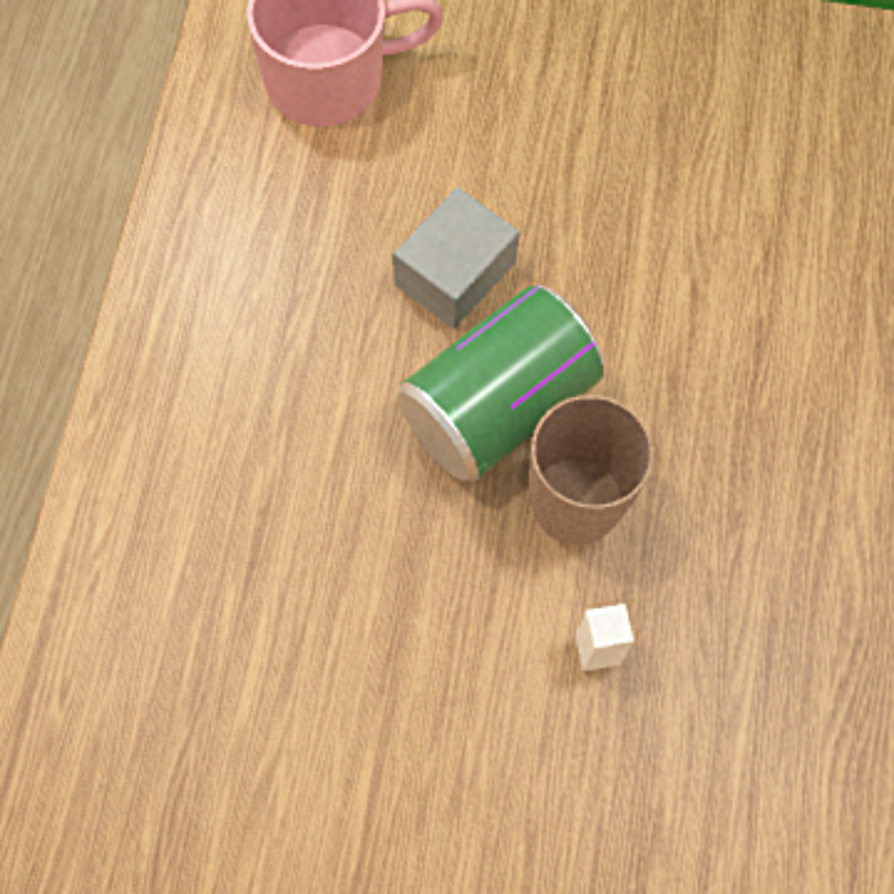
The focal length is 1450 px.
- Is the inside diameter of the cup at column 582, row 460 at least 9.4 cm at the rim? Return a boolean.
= false
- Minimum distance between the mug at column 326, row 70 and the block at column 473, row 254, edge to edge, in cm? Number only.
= 10.2
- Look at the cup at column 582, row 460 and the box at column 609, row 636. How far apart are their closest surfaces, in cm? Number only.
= 4.9
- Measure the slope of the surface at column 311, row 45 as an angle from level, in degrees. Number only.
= 0
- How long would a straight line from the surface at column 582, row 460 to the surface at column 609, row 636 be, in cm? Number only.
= 13.6
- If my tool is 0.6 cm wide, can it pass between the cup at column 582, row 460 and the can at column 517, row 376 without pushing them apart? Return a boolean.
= true
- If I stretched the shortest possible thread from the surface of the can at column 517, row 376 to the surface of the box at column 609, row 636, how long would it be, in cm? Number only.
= 10.5
